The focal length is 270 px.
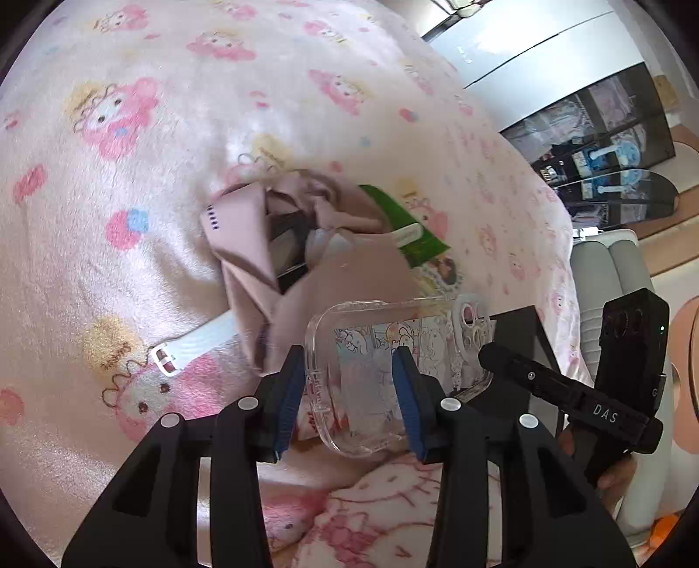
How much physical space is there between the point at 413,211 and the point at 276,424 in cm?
27.9

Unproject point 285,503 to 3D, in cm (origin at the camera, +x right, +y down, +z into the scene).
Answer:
(-4.4, 15.6, 14.6)

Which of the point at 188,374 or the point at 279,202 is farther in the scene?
the point at 279,202

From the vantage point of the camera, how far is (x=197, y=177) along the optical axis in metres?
0.156

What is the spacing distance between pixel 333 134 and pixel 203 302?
21.1 centimetres

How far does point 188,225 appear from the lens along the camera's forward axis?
148 mm

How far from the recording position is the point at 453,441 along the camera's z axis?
60mm

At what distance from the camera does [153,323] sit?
0.128 m

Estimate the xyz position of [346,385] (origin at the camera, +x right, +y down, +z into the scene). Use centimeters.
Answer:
(0.0, 4.5, 12.0)

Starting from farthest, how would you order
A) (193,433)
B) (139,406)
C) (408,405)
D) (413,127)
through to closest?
(413,127), (139,406), (408,405), (193,433)

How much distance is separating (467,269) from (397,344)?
0.261 m

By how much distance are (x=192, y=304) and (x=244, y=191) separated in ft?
0.267

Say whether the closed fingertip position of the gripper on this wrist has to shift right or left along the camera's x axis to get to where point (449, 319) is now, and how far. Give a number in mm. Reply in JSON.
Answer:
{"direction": "right", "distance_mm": 66}

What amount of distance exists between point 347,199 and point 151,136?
173mm

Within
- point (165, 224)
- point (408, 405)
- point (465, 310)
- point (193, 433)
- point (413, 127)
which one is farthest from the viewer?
point (413, 127)

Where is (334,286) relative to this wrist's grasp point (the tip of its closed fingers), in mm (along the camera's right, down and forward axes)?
(-7, -36, 41)

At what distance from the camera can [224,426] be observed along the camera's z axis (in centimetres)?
6.4

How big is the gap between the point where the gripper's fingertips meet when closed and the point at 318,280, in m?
0.058

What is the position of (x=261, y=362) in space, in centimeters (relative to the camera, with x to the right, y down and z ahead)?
(-5.4, 4.7, 16.0)

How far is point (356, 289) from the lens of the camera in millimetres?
178

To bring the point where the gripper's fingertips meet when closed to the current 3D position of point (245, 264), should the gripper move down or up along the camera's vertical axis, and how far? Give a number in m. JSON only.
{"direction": "up", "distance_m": 0.050}

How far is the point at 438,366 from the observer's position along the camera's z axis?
15.3cm

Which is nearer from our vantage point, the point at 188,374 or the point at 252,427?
the point at 252,427

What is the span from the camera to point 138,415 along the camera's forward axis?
10.9 cm

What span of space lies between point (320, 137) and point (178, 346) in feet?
0.736

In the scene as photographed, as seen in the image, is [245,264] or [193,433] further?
[245,264]

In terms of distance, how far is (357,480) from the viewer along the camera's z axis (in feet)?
0.617
